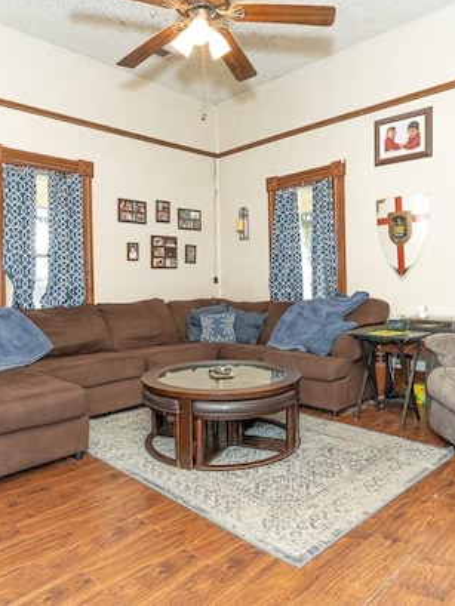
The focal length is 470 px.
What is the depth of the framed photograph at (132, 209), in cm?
516.8
